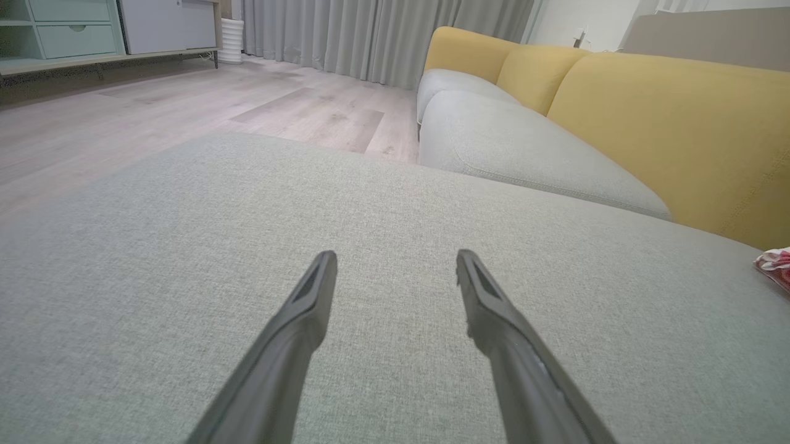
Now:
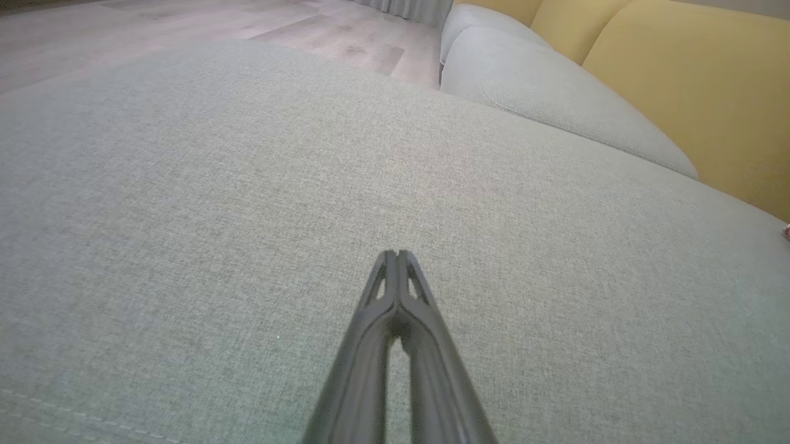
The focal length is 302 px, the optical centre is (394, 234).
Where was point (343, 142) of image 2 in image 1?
[322, 237]
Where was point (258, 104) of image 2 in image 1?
[243, 205]
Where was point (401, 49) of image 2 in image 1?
[381, 113]
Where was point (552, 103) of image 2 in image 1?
[521, 160]
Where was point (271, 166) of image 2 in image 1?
[255, 271]
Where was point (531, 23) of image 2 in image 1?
[496, 81]
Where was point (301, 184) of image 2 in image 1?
[283, 286]
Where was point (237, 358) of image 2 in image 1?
out of view
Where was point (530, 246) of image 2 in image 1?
hidden
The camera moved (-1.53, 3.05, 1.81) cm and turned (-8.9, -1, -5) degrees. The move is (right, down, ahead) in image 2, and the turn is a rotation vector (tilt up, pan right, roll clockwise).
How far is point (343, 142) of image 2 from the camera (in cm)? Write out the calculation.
Same point in image 1: (322, 237)
Lens distortion: small
With the camera's turn undone = (322, 237) rotated by (8.9, 1, 5) degrees = (329, 184)
Disparity in y = 184 - 142 = 42 px
Pixels from centre = 184 - 234 = -50 px
Depth = (focal length × move down - pixels from centre × move ahead) / disparity = (302 × 3.05 - (-50) × 1.81) / 42 = (921.1 - (-90.5)) / 42 = 1011.6 / 42 = 24.1 cm
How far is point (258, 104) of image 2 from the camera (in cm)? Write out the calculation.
Same point in image 1: (243, 205)
Lens distortion: small
With the camera's turn undone = (243, 205) rotated by (8.9, 1, 5) degrees = (250, 144)
Disparity in y = 144 - 104 = 40 px
Pixels from centre = 144 - 234 = -90 px
Depth = (focal length × move down - pixels from centre × move ahead) / disparity = (302 × 3.05 - (-90) × 1.81) / 40 = (921.1 - (-162.9)) / 40 = 1084 / 40 = 27.1 cm
